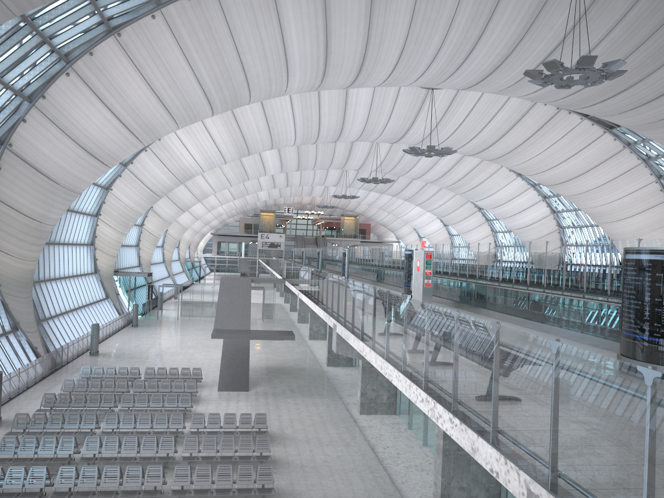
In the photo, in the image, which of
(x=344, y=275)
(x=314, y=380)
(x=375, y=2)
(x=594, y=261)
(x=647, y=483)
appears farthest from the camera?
(x=344, y=275)

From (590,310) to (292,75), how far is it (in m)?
22.1

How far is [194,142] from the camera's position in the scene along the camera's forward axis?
144ft

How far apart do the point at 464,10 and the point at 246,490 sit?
22.6 m

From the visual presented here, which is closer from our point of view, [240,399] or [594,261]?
[594,261]

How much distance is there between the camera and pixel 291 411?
932 inches

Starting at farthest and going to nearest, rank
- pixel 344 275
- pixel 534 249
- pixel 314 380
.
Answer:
pixel 344 275 > pixel 314 380 > pixel 534 249

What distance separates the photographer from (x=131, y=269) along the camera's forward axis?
59.8m

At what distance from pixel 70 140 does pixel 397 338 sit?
915 inches

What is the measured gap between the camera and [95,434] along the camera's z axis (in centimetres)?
1901

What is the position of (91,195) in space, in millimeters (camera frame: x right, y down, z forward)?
(-16936, -3771, 40537)

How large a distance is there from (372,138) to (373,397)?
1236 inches

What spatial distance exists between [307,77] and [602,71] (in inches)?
567

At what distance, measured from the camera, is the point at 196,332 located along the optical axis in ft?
146

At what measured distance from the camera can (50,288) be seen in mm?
34860

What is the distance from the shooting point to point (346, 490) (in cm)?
1600

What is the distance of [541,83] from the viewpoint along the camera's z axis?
80.6 feet

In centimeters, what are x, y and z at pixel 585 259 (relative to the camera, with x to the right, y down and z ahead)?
(634, 25, 1436)

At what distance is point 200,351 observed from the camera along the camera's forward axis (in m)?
36.3

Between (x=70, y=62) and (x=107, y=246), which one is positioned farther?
(x=107, y=246)

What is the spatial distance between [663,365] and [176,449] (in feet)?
46.7

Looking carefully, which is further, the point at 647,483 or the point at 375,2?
the point at 375,2

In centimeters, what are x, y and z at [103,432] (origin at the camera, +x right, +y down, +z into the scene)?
(-746, 600, 1878)
